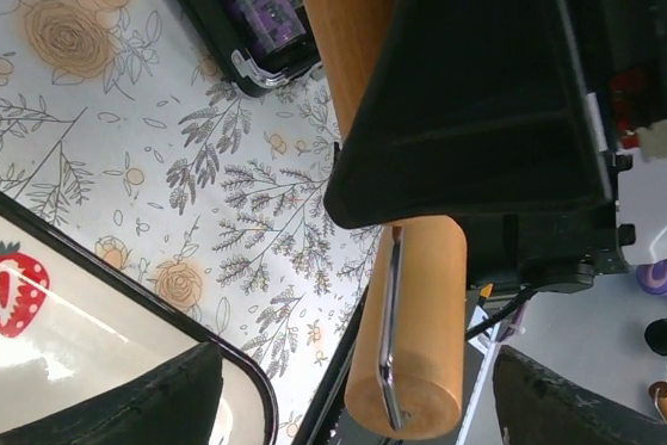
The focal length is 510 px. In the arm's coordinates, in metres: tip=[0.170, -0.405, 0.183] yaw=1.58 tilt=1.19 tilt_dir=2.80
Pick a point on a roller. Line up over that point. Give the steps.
Roller: pixel (405, 378)
Going straight down, the gripper lands at: (153, 371)
Offset right in the picture ≈ 0.026 m
Offset up in the picture ≈ -0.005 m
Picture right, in the arm's axes = (cos(yaw), sin(yaw)) = (cos(1.58), sin(1.58)) = (-0.009, 1.000)
Picture up, in the arm's axes = (-sin(yaw), cos(yaw)) = (-1.000, -0.009)
Move = offset right × picture right + offset up × picture up = 0.026 × (-0.009, 1.000) + (-0.005) × (-1.000, -0.009) = (0.005, 0.026) m
Goal = tip + move = (0.170, -0.405) + (0.005, 0.026) = (0.175, -0.379) m
Length of the move = √(0.005² + 0.026²) = 0.026 m
Lined up before the move (within 0.02 m)? 0.026 ≥ 0.02, so no
